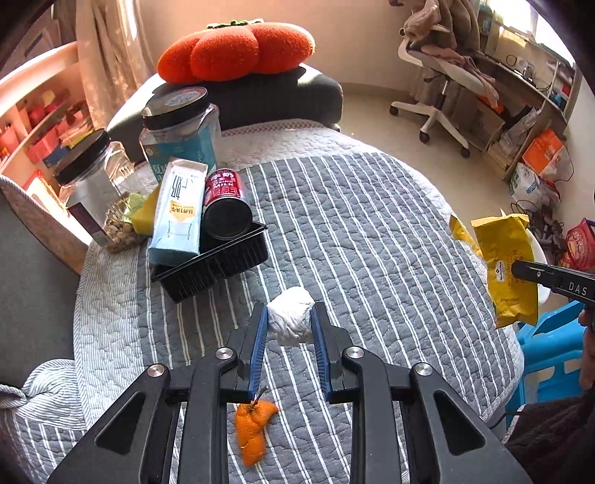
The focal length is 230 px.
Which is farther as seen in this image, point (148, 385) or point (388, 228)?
point (388, 228)

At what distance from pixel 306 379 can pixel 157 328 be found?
170mm

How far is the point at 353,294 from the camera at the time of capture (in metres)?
0.248

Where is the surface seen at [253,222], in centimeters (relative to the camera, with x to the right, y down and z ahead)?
(-3.6, -2.7, 21.8)

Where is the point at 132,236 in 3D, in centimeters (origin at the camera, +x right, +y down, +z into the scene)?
(-21.5, -2.0, 25.6)

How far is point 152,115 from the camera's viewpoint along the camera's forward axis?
18.6 centimetres

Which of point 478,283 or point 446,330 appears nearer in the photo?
point 446,330

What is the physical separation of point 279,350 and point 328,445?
0.379 feet

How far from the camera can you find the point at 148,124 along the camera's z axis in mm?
195

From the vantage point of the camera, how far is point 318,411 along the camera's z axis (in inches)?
7.09

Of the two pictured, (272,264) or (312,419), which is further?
(272,264)

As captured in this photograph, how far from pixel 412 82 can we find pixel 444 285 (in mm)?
1755

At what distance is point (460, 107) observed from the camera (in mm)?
1051

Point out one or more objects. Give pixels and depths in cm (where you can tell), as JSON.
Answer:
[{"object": "quilted striped cover", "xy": [372, 231], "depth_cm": 29.3}, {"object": "pumpkin-shaped cushion", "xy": [238, 51]}, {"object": "swivel chair", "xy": [460, 76]}]

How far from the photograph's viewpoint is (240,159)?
1.166 feet

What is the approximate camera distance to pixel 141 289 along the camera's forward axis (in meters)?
0.235

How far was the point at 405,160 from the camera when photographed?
2.802 feet

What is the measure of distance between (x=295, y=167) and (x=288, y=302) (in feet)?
0.915
